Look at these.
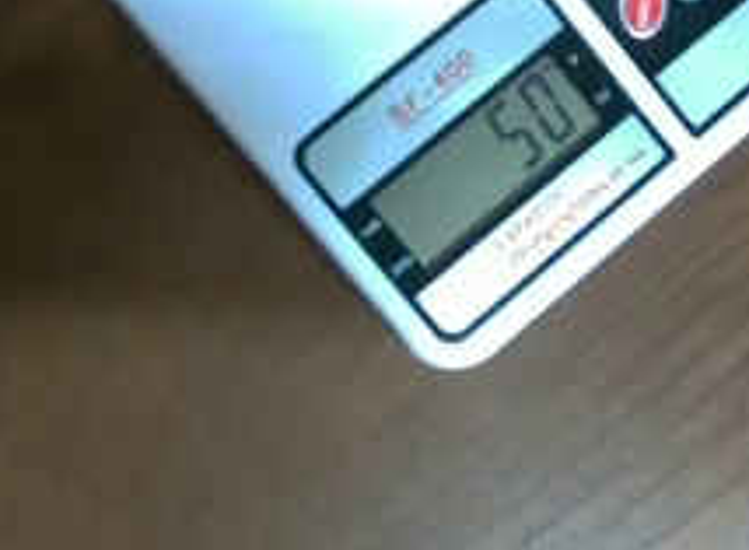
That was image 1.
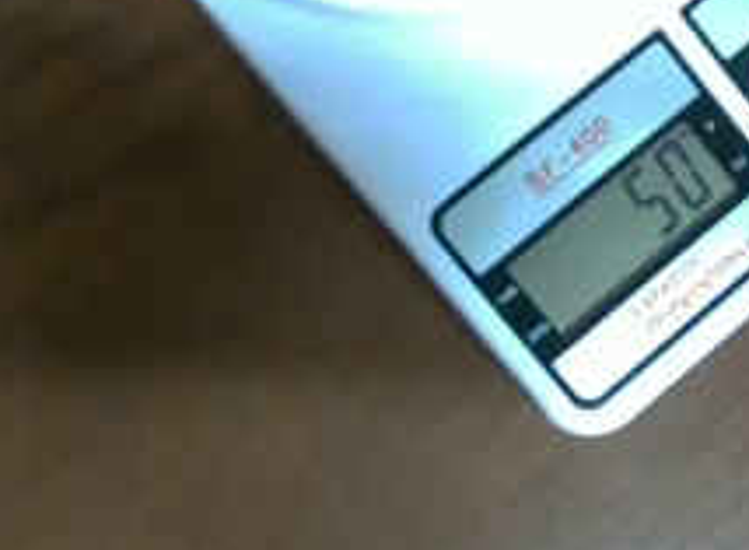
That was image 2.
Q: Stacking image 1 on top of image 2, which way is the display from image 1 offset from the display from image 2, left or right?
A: left
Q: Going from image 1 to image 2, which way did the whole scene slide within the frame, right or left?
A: right
